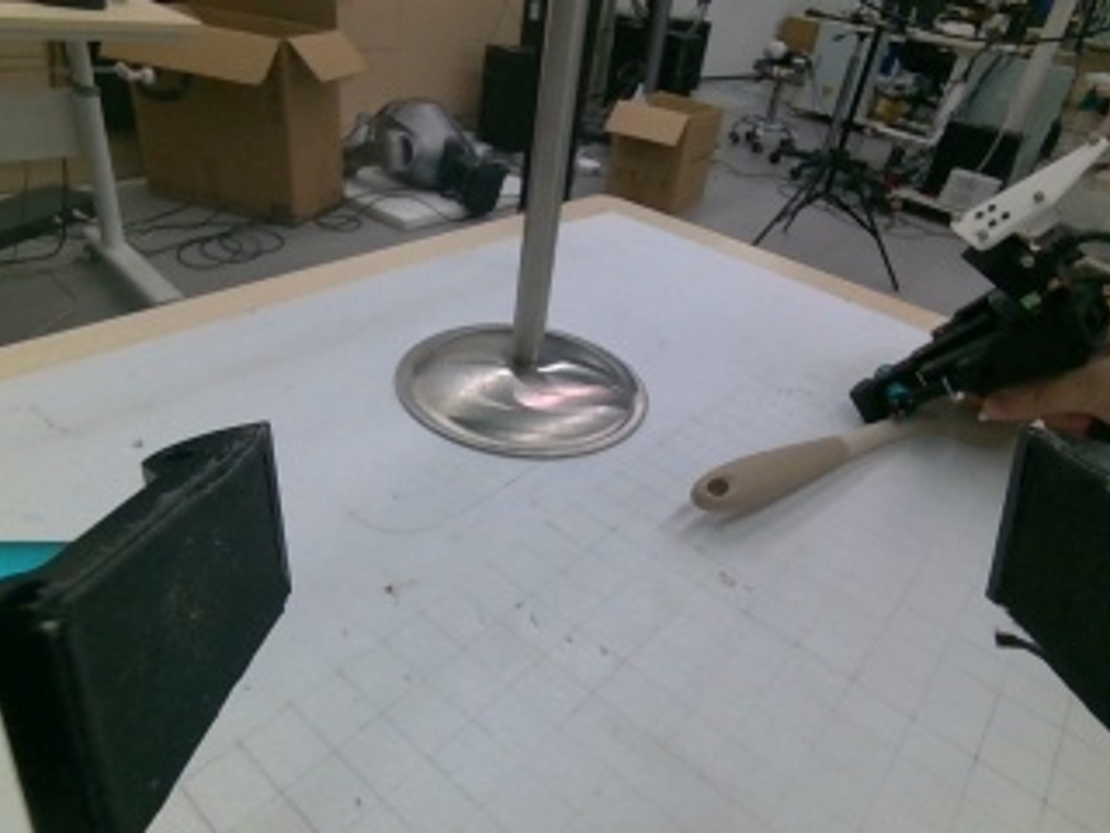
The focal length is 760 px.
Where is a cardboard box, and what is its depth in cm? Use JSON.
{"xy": [667, 130], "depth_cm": 272.3}
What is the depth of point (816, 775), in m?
0.26
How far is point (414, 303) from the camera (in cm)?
52.7
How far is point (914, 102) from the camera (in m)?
3.90
